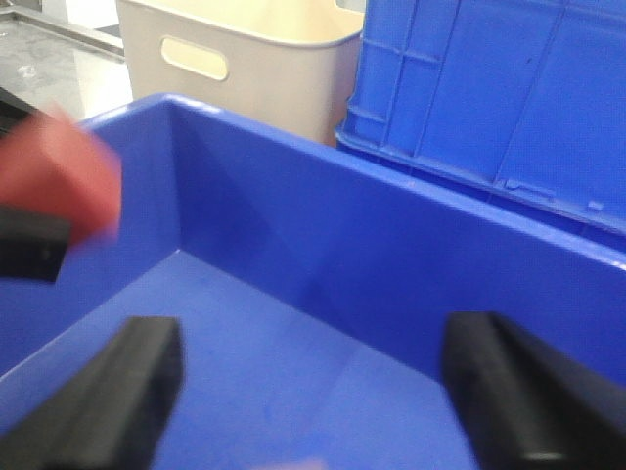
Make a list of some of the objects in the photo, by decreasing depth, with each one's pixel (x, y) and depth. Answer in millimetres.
- blue plastic bin: [312, 288]; 444 mm
- beige plastic bin: [289, 65]; 410 mm
- blue plastic crate: [515, 105]; 350 mm

